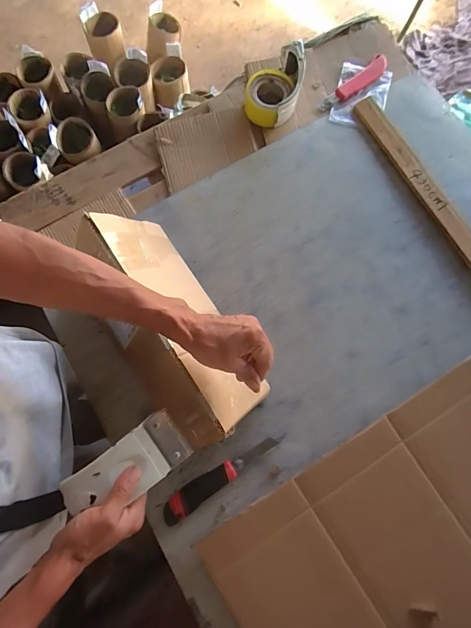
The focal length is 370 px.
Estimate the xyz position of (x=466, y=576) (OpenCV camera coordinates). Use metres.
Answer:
(0.370, 0.421, 0.609)

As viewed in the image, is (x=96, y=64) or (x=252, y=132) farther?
(x=96, y=64)

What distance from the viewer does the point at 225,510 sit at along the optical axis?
619 mm

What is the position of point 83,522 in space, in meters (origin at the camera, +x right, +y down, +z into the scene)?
(-0.164, 0.224, 0.387)

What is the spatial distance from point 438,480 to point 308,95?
0.790m

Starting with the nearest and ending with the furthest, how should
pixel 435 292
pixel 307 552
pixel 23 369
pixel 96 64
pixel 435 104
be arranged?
1. pixel 23 369
2. pixel 307 552
3. pixel 435 292
4. pixel 435 104
5. pixel 96 64

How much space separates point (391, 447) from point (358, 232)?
0.401 metres

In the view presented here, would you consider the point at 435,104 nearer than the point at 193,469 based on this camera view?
No

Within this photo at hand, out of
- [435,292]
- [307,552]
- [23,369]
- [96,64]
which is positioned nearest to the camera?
[23,369]

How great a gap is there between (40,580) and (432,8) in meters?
2.444

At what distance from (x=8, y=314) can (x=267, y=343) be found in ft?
1.625

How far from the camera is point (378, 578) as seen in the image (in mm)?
612

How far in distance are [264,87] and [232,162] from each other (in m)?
0.169

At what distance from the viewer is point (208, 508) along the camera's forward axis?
627 millimetres

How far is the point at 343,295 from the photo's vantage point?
2.306 ft

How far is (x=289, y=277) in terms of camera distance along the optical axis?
712 millimetres

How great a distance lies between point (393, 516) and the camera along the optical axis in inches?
25.05

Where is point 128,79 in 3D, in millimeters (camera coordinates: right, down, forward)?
(-367, -801, 1230)

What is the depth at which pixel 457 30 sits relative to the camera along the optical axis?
1.755 m

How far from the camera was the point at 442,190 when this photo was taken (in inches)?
29.34

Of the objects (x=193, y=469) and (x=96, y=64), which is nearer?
(x=193, y=469)

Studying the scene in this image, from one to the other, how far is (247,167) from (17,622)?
2.472ft

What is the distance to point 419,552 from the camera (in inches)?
24.34
